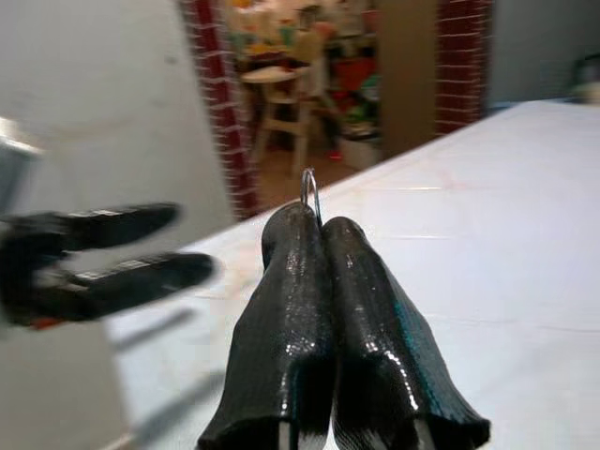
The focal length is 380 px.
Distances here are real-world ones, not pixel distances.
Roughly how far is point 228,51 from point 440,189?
0.592m

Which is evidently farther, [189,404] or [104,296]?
[189,404]

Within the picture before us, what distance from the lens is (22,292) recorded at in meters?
0.183

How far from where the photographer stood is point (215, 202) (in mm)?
876

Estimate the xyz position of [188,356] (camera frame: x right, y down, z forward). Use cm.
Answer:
(-8.2, 9.9, 28.1)

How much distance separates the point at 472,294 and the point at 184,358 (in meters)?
0.219

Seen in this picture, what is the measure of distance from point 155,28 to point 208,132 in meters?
0.237

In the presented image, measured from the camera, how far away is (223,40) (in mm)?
806

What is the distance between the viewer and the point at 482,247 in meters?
0.331

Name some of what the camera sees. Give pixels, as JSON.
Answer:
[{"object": "key ring", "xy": [309, 193]}]

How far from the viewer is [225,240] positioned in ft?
1.370

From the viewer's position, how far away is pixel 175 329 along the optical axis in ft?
1.010

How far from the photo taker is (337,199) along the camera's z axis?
458mm

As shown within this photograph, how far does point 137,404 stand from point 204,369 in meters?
0.047

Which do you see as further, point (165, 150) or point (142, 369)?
point (165, 150)

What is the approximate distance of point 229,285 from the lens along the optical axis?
13.52 inches

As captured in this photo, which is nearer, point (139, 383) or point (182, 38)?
point (139, 383)

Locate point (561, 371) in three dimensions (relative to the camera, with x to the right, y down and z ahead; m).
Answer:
(0.151, 0.086, 0.219)
